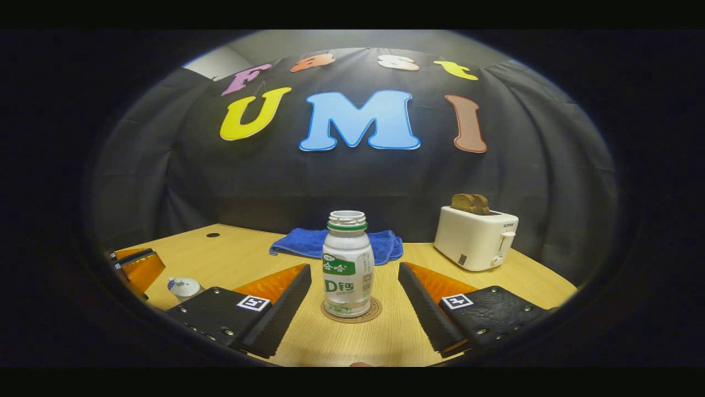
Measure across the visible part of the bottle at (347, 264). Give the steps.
Real size ≈ 5.6 cm
Opposite edges: (323, 264), (373, 264)
Apparent size = 373 − 323 = 50 px
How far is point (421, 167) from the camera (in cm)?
50.0
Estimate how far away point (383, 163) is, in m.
0.52
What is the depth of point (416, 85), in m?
0.44
